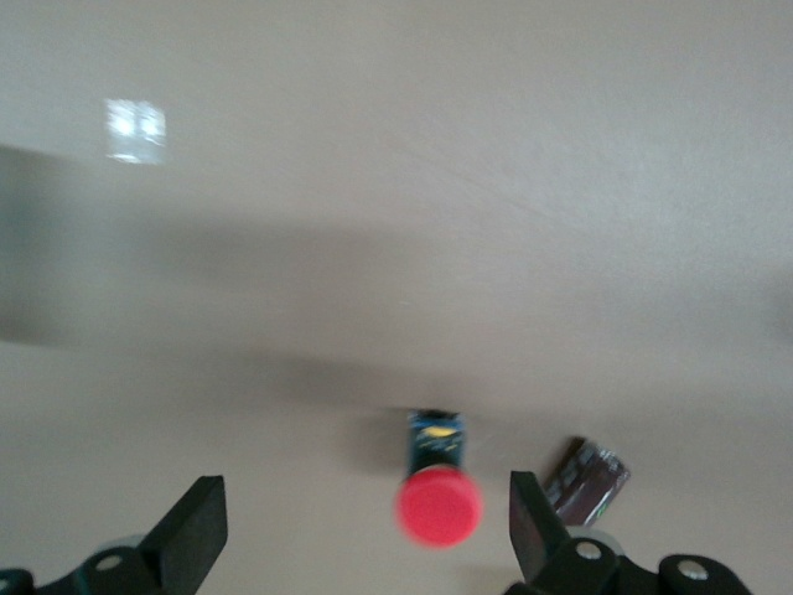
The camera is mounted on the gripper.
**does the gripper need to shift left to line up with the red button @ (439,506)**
no

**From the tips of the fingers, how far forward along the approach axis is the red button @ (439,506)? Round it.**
around 0.05 meters

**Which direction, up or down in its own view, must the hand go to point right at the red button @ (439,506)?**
down

